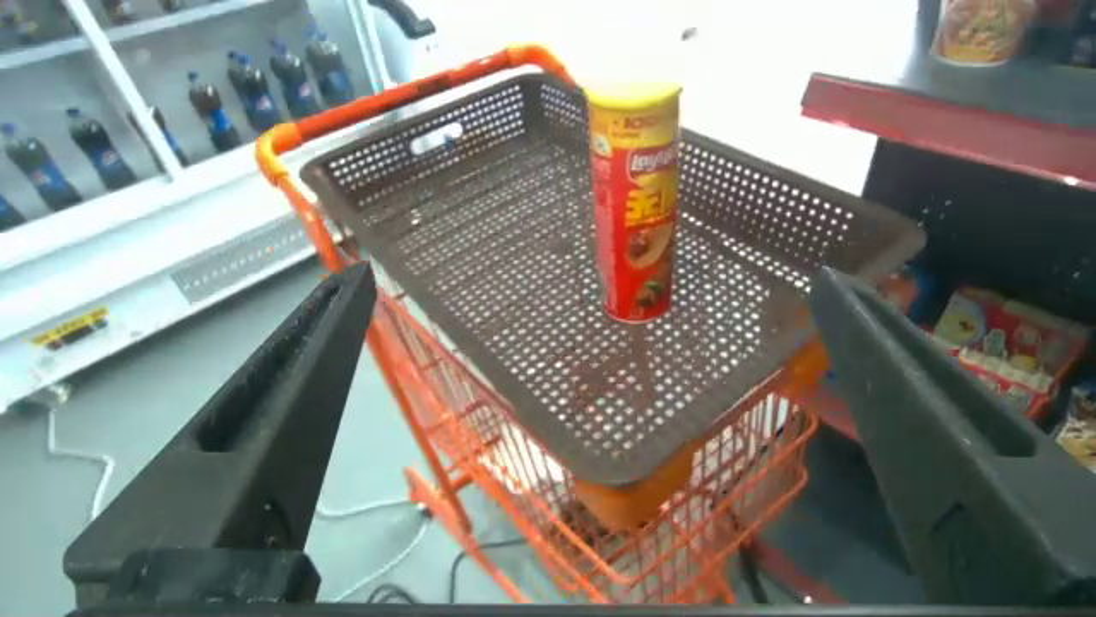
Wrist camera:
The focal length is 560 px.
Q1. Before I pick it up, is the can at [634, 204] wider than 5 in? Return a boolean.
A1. False

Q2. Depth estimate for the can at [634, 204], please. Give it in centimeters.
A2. Maybe 42 cm.

